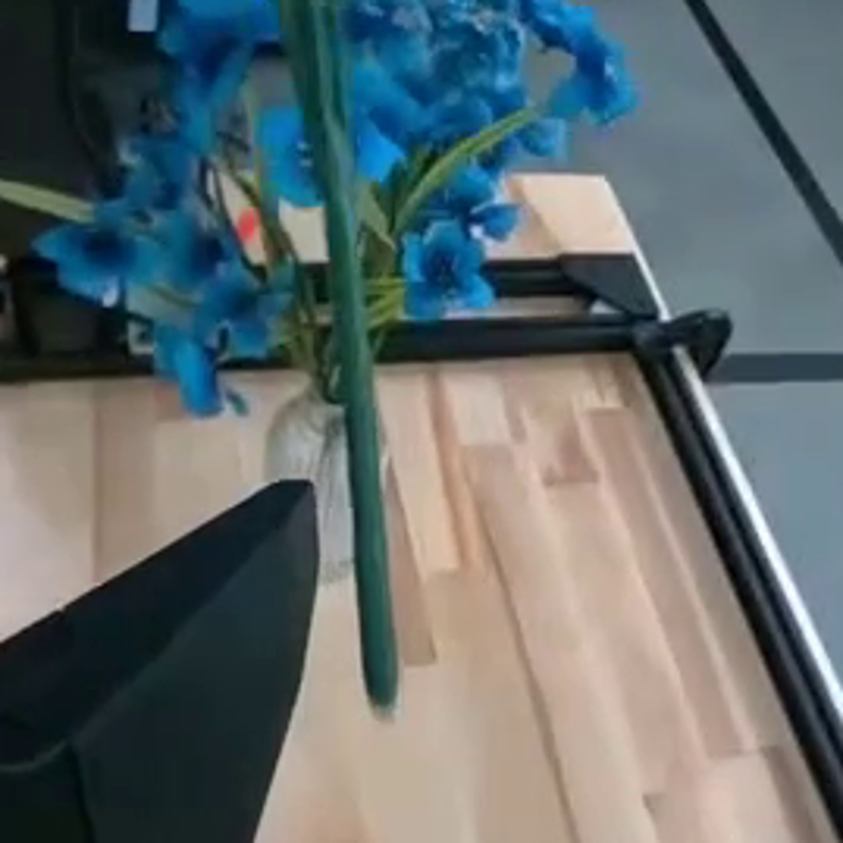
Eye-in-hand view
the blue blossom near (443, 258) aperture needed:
3 cm.
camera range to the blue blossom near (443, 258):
32 cm.
